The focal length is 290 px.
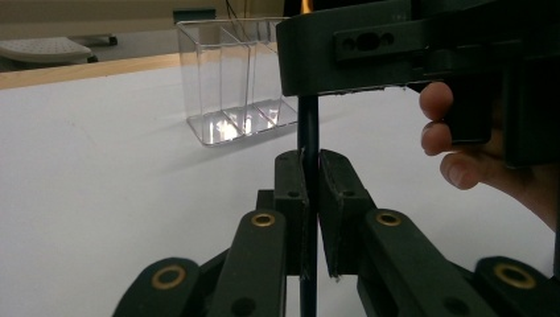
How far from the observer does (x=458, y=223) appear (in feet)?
0.816

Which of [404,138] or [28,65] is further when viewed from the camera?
[28,65]

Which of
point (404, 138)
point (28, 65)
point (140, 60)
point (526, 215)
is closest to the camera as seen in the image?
point (526, 215)

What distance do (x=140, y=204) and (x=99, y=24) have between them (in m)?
1.303

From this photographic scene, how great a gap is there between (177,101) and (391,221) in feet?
1.065

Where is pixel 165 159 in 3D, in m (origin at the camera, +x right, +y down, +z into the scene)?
(-0.106, 0.000, 0.264)

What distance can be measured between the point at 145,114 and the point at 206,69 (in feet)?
0.399

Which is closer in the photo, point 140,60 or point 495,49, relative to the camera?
point 495,49

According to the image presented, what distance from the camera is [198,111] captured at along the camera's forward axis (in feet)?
0.902

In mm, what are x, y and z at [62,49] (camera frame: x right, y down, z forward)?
(-1138, -571, 1486)

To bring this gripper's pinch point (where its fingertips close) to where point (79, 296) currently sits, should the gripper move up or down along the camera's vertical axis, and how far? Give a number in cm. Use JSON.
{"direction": "down", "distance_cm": 7.4}

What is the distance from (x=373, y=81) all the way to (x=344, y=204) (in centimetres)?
3.3

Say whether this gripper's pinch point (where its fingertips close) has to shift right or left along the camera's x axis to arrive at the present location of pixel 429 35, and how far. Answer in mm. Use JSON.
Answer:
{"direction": "right", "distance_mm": 26}

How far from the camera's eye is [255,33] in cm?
29.9

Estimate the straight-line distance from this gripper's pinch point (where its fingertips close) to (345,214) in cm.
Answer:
4.3

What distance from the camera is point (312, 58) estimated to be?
0.077m

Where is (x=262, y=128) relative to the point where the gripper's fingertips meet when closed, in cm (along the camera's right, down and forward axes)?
(-2.9, -4.0, 19.7)

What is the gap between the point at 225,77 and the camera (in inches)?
9.71

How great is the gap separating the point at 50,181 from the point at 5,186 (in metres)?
0.028

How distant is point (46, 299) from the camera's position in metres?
0.164

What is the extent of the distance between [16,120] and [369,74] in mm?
348

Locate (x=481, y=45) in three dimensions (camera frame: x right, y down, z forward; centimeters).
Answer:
(5.0, -2.8, 7.0)

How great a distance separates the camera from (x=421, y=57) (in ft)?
0.233

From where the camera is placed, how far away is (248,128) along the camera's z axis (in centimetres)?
30.0

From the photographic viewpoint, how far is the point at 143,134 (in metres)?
0.288

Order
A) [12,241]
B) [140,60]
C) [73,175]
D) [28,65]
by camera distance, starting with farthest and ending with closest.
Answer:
[28,65] → [140,60] → [73,175] → [12,241]

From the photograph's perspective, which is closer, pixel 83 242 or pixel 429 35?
pixel 429 35
